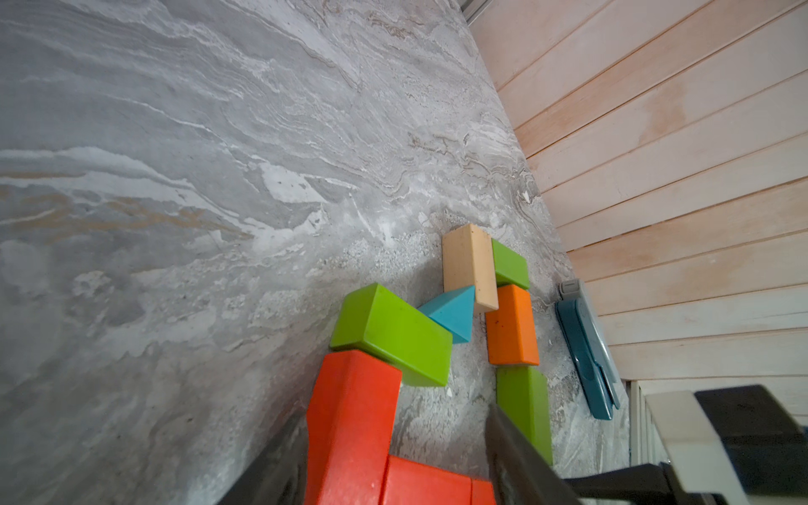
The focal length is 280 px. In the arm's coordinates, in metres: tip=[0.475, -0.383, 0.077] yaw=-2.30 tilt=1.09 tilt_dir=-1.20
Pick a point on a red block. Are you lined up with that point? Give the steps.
Red block: pixel (354, 397)
Where the gripper would land, going straight down: (353, 415)
Offset right in the image ≈ 0.000 m
Offset up in the image ≈ 0.006 m
Image right, in the arm's axes = (cos(yaw), sin(yaw)) = (cos(-2.30), sin(-2.30)) = (-0.666, -0.746)
Image up, in the arm's axes = (-sin(yaw), cos(yaw)) = (0.746, -0.666)
Move = offset right × image right + offset up × image up = 0.000 × (-0.666, -0.746) + 0.006 × (0.746, -0.666) = (0.004, -0.004) m
Target = tip + move = (0.475, -0.383) + (0.004, -0.004) = (0.479, -0.387) m
Length of the move = √(0.004² + (-0.004)²) = 0.006 m
Lined up (within 0.02 m)? 0.006 < 0.02, so yes
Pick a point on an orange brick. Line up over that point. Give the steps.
Orange brick: pixel (509, 323)
Where the gripper would land, going straight down: (353, 415)
Offset right in the image ≈ 0.153 m
Offset up in the image ≈ 0.059 m
Image right, in the arm's axes = (cos(yaw), sin(yaw)) = (cos(-2.30), sin(-2.30)) = (-0.666, -0.746)
Image up, in the arm's axes = (-sin(yaw), cos(yaw)) = (0.746, -0.666)
Move = offset right × image right + offset up × image up = 0.153 × (-0.666, -0.746) + 0.059 × (0.746, -0.666) = (-0.058, -0.153) m
Target = tip + move = (0.475, -0.383) + (-0.058, -0.153) = (0.417, -0.536) m
Length of the move = √((-0.058)² + (-0.153)²) = 0.164 m
Lined up before the move (within 0.02 m)? 0.164 ≥ 0.02, so no
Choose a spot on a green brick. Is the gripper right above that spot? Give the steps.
Green brick: pixel (383, 327)
Where the gripper would land, going straight down: (353, 415)
Offset right in the image ≈ 0.012 m
Offset up in the image ≈ 0.035 m
Image right, in the arm's axes = (cos(yaw), sin(yaw)) = (cos(-2.30), sin(-2.30)) = (-0.666, -0.746)
Image up, in the arm's axes = (-sin(yaw), cos(yaw)) = (0.746, -0.666)
Move = offset right × image right + offset up × image up = 0.012 × (-0.666, -0.746) + 0.035 × (0.746, -0.666) = (0.018, -0.032) m
Target = tip + move = (0.475, -0.383) + (0.018, -0.032) = (0.493, -0.415) m
Length of the move = √(0.018² + (-0.032)²) = 0.037 m
Lined up (within 0.02 m)? 0.037 ≥ 0.02, so no
